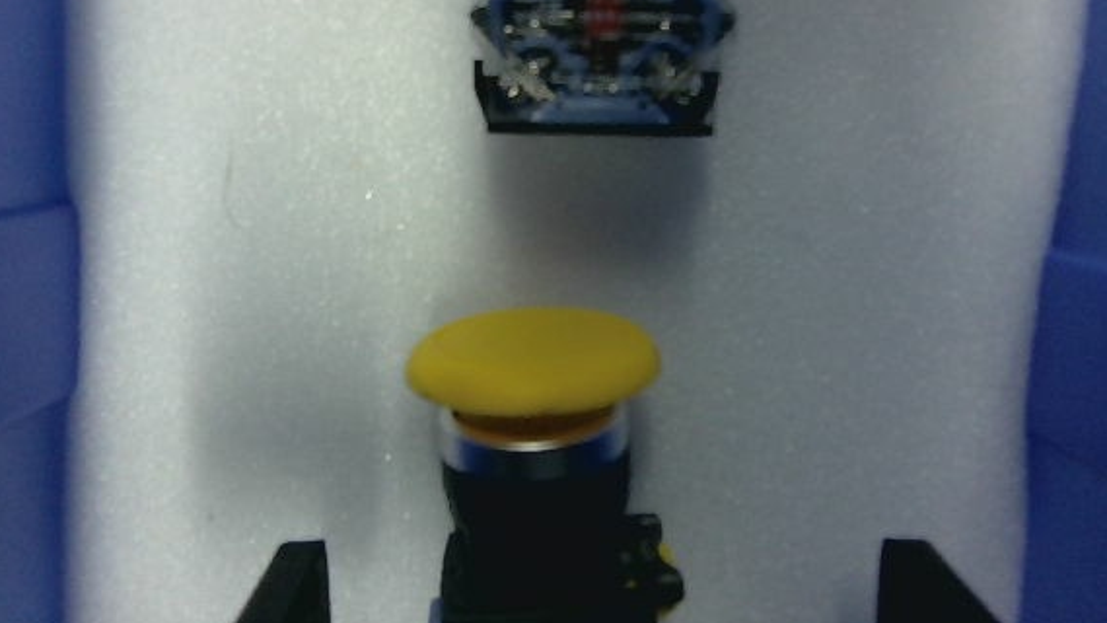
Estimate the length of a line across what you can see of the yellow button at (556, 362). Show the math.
True size ≈ 4.2 cm
Edge pixels: (409, 362), (658, 362)
Size in the image = 658 - 409 = 249 px
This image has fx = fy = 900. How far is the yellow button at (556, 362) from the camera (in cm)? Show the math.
Distance from the camera = focal length × true size / size in the image = 900 × 4.2 / 249 = 15.2 cm
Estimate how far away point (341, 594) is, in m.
0.163
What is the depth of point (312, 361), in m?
0.159
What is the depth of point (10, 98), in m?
0.136
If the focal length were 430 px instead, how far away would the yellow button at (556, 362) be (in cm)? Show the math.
Distance from the camera = focal length × true size / size in the image = 430 × 4.2 / 249 = 7.3 cm
